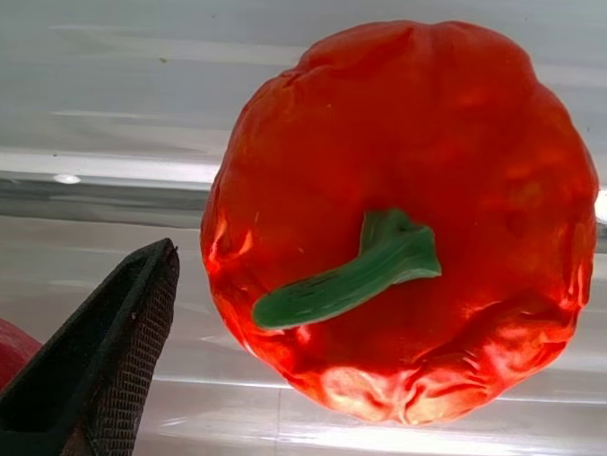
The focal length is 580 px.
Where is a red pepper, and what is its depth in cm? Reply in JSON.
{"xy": [397, 228], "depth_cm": 9.3}
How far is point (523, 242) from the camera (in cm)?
9.8
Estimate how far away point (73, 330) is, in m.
0.09
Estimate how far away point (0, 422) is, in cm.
7.3
